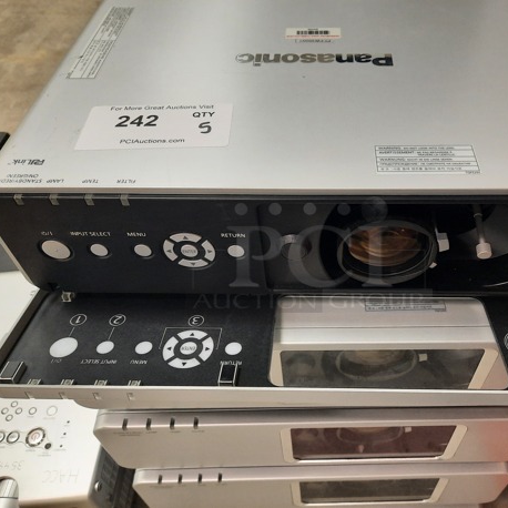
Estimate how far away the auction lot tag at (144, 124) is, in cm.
34.4
